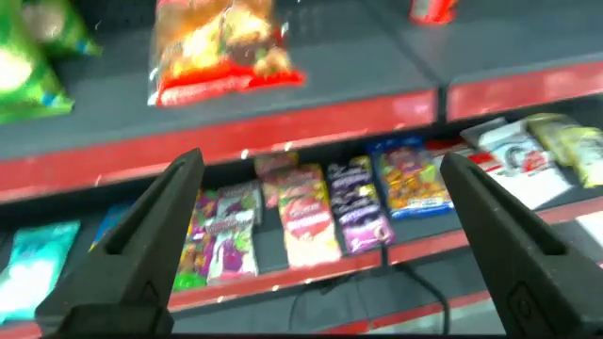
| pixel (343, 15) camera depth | 50.3 cm |
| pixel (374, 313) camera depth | 95.2 cm |
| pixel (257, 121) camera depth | 34.0 cm |
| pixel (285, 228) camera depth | 67.7 cm |
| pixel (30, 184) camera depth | 33.5 cm |
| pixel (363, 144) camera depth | 81.3 cm |
